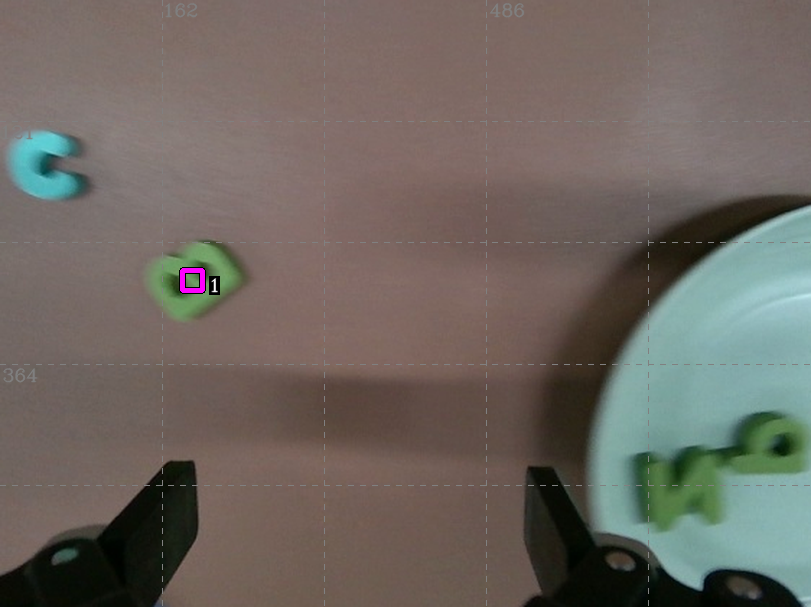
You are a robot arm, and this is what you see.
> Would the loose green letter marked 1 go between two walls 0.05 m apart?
yes
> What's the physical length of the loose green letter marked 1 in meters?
approximately 0.034 m
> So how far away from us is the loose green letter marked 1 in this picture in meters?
approximately 0.214 m
